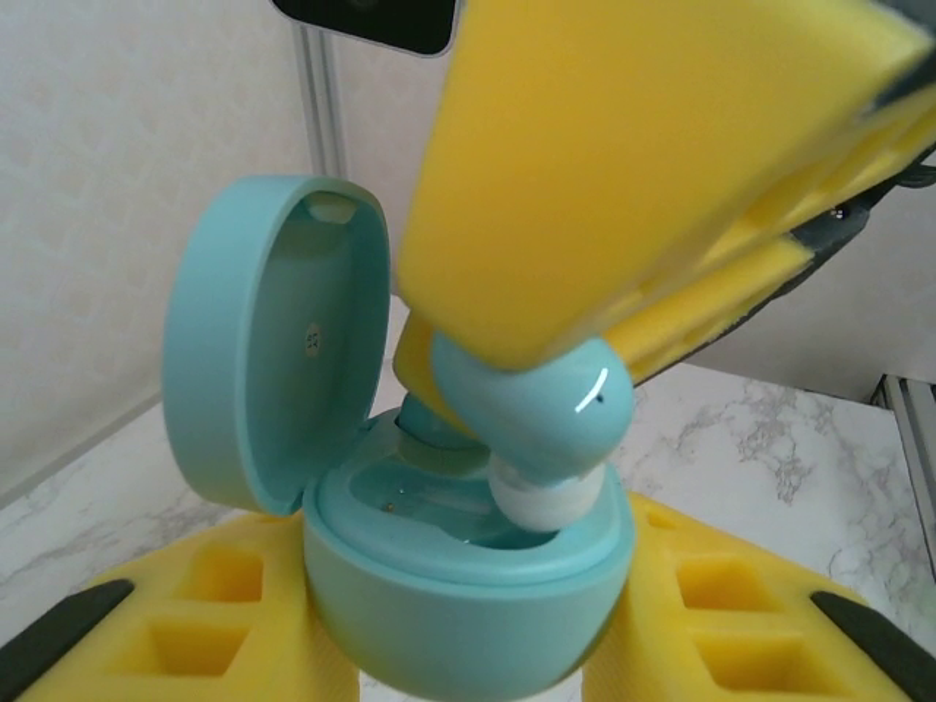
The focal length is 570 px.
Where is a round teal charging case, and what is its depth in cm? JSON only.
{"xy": [457, 606], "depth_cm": 5.1}
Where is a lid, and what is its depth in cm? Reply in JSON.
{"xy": [281, 293], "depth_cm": 7.4}
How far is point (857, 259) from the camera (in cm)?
58.8
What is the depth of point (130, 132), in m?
0.542
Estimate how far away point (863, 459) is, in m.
0.523
